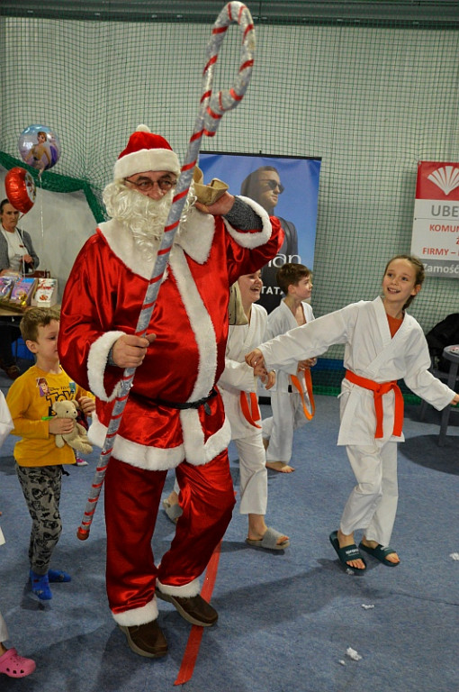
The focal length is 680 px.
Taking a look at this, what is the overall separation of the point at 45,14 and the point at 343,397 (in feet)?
18.5

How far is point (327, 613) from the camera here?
299cm

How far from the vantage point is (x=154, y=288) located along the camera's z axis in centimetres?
207

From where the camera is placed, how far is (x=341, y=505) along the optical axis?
13.4 ft

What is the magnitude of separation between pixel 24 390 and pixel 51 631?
0.97 meters

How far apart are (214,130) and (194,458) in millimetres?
1214

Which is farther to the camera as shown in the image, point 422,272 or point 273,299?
point 273,299

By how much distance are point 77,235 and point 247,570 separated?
4.70 m

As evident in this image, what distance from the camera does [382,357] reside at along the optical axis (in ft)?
10.9

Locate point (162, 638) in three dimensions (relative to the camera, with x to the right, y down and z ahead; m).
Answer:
(-0.26, 1.13, 2.66)

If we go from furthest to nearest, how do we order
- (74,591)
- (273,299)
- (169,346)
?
(273,299), (74,591), (169,346)

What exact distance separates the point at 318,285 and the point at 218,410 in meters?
4.75

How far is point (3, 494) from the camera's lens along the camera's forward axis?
3969 millimetres

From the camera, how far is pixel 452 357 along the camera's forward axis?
5.30 m

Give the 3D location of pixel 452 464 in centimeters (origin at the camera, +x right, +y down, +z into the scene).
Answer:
(161, 86, 495)

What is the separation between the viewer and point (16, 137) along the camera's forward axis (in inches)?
284

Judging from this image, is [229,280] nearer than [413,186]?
Yes

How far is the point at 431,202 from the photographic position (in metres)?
6.66

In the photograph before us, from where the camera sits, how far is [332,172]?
7.06 m

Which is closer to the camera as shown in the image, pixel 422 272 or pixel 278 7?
pixel 422 272

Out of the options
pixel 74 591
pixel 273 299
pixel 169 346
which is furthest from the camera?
pixel 273 299

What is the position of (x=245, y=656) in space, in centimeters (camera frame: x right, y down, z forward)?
(6, 121, 266)

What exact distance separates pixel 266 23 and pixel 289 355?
15.6 ft
